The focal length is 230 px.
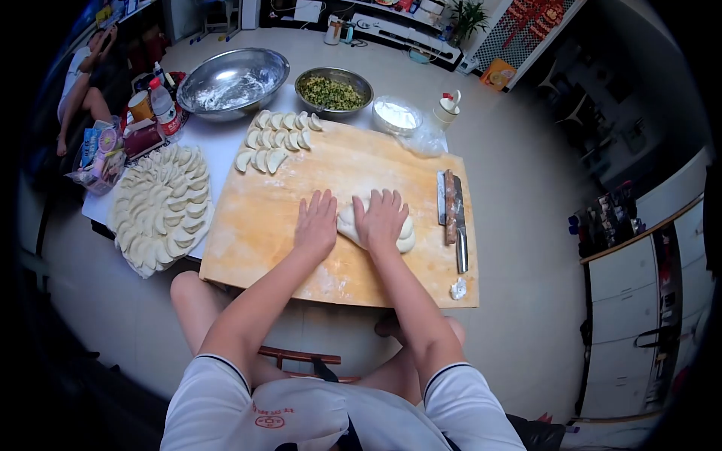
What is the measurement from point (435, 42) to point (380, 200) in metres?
2.150

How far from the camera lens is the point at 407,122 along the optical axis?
2.462ft

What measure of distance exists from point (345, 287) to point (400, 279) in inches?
5.46

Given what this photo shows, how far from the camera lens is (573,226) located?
5.685 feet

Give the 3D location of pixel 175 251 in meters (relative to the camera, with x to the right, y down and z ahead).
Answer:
(-0.456, 0.076, 0.393)

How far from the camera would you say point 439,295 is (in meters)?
0.523

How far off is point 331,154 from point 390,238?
29.1 cm

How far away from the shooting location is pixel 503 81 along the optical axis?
213.7 cm

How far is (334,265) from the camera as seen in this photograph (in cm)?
48.6

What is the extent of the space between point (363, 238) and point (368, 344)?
1.983 feet

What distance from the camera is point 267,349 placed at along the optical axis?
2.293 feet

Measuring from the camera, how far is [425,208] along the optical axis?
610 millimetres

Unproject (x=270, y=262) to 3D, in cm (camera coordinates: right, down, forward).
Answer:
(-20.6, 9.0, 44.0)

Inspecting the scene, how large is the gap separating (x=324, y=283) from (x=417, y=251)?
0.240 m

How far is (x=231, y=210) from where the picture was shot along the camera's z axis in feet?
1.503

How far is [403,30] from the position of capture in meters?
1.583

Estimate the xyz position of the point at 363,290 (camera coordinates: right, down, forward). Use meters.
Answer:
(-0.014, 0.153, 0.480)

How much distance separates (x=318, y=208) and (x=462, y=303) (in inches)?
16.86

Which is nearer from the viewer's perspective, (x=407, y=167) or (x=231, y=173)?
(x=231, y=173)
